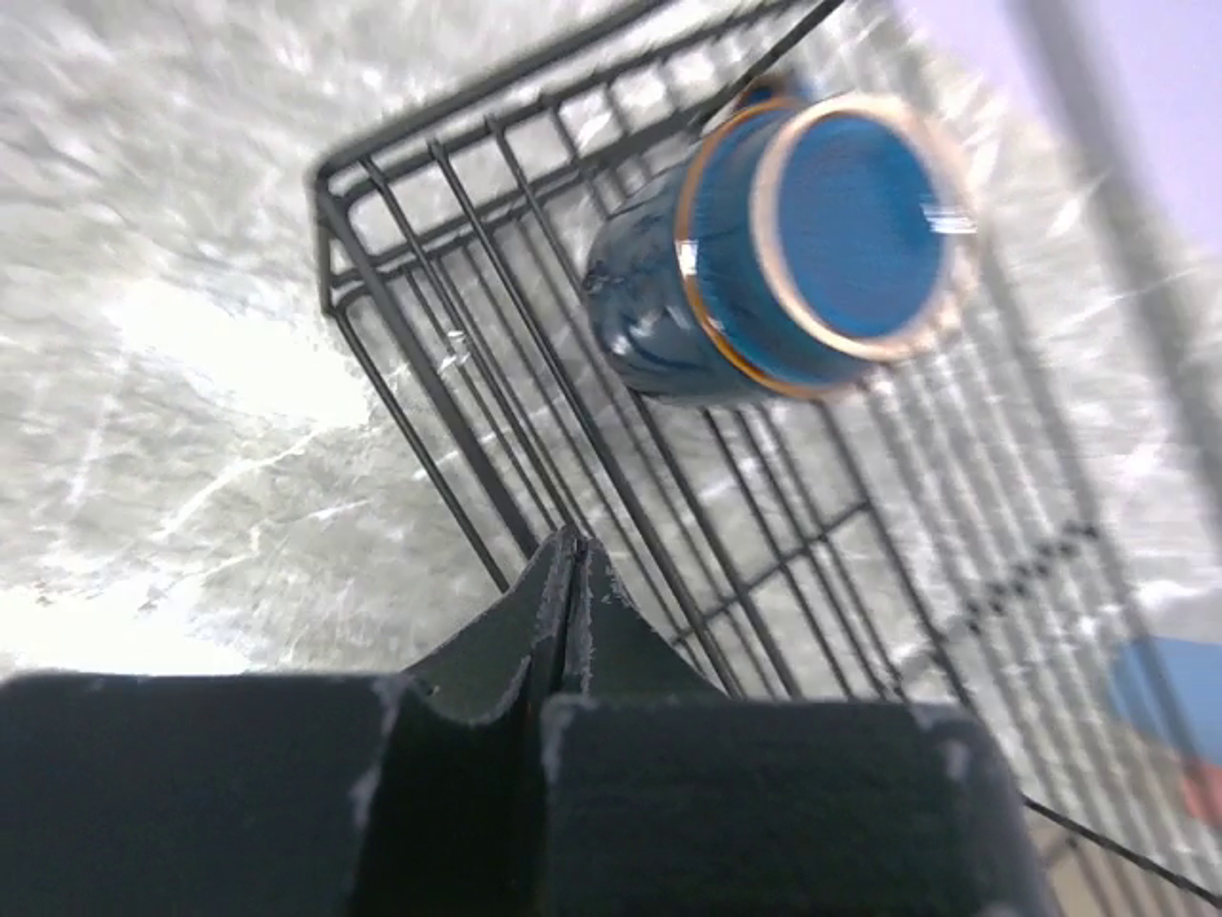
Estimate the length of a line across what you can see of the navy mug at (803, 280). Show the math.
True size ~ 5.9 cm
Edge pixels: (687, 154), (879, 362)
Size in the image = sqrt((879 - 687)**2 + (362 - 154)**2) = 283 px
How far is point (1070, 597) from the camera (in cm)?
46.9
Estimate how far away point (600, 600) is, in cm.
10.7
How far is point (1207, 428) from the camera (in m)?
0.508
